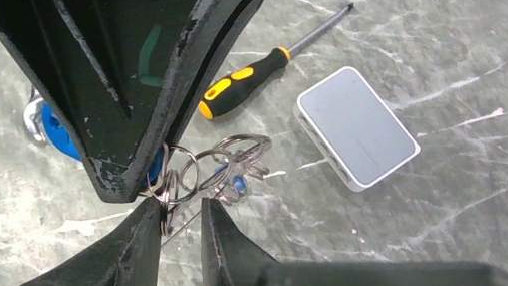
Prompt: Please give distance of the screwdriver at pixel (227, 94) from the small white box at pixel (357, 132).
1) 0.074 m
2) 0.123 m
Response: 2

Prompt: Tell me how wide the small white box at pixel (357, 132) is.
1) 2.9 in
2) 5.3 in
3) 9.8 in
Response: 1

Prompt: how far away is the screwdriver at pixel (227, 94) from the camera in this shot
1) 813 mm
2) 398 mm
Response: 2

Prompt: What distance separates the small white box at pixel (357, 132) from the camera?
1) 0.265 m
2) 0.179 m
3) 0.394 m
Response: 3

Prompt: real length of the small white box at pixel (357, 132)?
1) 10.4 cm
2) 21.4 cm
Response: 1

